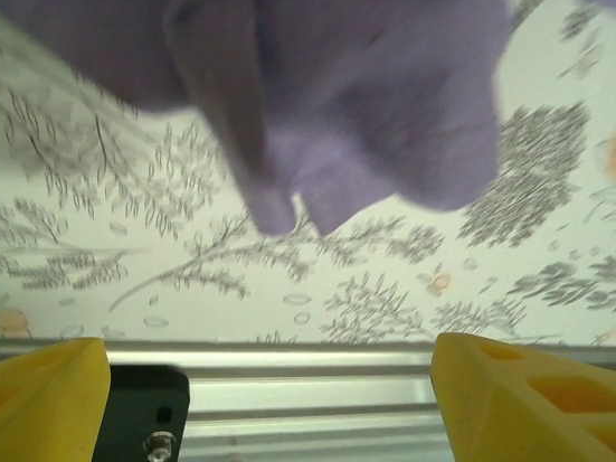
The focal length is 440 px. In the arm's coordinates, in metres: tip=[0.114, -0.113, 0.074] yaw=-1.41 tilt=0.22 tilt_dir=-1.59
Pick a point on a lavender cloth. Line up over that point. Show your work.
Lavender cloth: at (333, 48)
Where the gripper would land: (227, 209)
Error right in the image ≈ 0.026 m
Error up in the image ≈ 0.055 m
Image right, in the arm's axes = (cos(yaw), sin(yaw)) = (cos(-1.41), sin(-1.41)) = (0.160, -0.987)
Image up, in the arm's axes = (-sin(yaw), cos(yaw)) = (0.987, 0.160)
Move = error right * image right + error up * image up = 0.026 * (0.160, -0.987) + 0.055 * (0.987, 0.160) = (0.058, -0.017) m
Target = tip + move = (0.114, -0.113) + (0.058, -0.017) = (0.172, -0.130) m
Length of the move = sqrt(0.058^2 + (-0.017)^2) = 0.060 m
Lined up already (within 0.02 m)? 0.060 >= 0.02, so no
